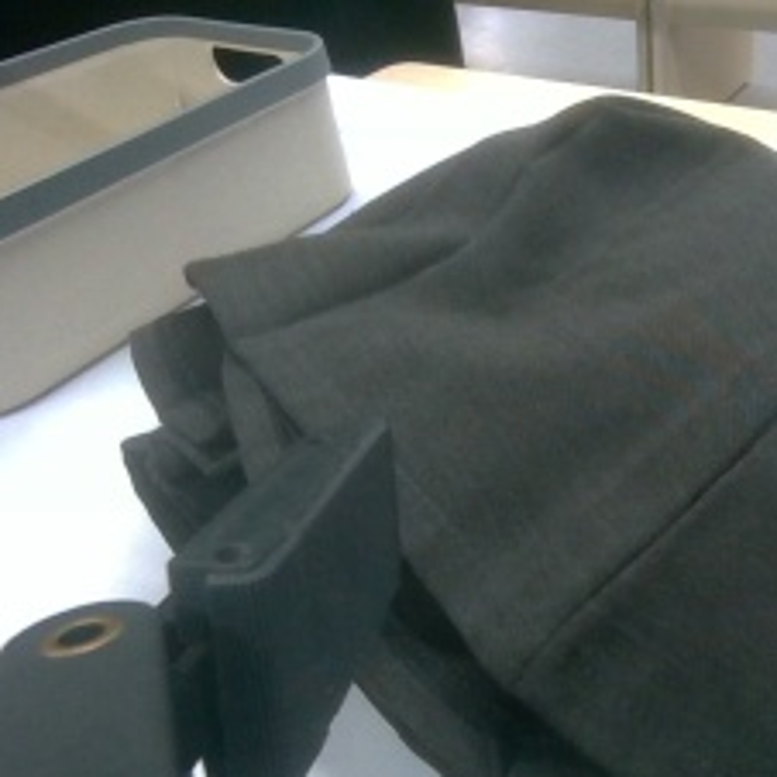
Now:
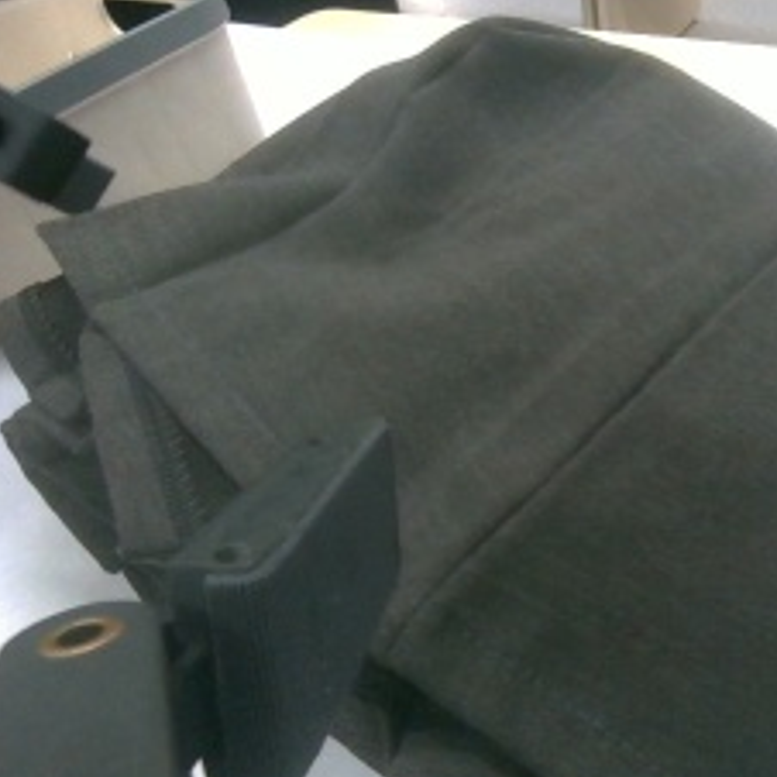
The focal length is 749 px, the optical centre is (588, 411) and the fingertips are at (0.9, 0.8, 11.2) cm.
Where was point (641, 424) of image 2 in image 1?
[748, 484]
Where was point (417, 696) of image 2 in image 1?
[536, 727]
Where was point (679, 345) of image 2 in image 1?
out of view
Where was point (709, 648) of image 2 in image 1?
out of view
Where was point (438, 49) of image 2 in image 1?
[557, 122]
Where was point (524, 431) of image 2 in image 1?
[639, 484]
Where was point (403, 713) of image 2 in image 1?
[514, 742]
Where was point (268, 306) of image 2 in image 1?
[397, 351]
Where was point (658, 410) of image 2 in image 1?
[764, 472]
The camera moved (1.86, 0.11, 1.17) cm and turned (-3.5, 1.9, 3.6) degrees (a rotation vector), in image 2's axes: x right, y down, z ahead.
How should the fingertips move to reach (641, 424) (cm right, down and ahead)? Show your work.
Match in image 1: (748, 484)
Lens distortion: small
With the camera's turn undone = (748, 484) rotated by (3.5, -1.9, -3.6) degrees = (724, 428)
Disparity in x = 724 − 641 = 83 px
Pixels from centre = 724 − 588 = 136 px
Depth = (focal length × move right − pixels from centre × move ahead) ÷ disparity = (749 × 1.86 − 136 × 1.17) ÷ 83 = (1393.14 − 159.12) ÷ 83 = 1234.02 ÷ 83 = 14.9 cm
Right of the camera = (x − centre x) × depth ÷ focal length = (641 − 588) × 14.9 ÷ 749 = 1.1 cm
Down from the camera = (y − centre y) × depth ÷ focal length = (424 − 411) × 14.9 ÷ 749 = 0.3 cm
From the fingertips = (right, down, depth) − fingertips = (1.1, 0.3, 14.9) − (0.9, 0.8, 11.2) = (0.2, -0.5, 3.7) cm
Between the fingers? no
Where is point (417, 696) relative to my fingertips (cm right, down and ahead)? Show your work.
Match in image 1: (536, 727)
Lens distortion: small
With the camera's turn undone = (536, 727) rotated by (3.5, -1.9, -3.6) degrees = (531, 678)
Disparity in x = 531 − 417 = 114 px
Pixels from centre = 531 − 588 = -57 px
Depth = (focal length × move right − pixels from centre × move ahead) ÷ disparity = (749 × 1.86 − (-57) × 1.17) ÷ 114 = (1393.14 − (-66.69)) ÷ 114 = 1459.83 ÷ 114 = 12.8 cm
Right of the camera = (x − centre x) × depth ÷ focal length = (417 − 588) × 12.8 ÷ 749 = -2.9 cm
Down from the camera = (y − centre y) × depth ÷ focal length = (696 − 411) × 12.8 ÷ 749 = 4.9 cm
From the fingertips = (right, down, depth) − fingertips = (-2.9, 4.9, 12.8) − (0.9, 0.8, 11.2) = (-3.8, 4.1, 1.6) cm
Between the fingers? no
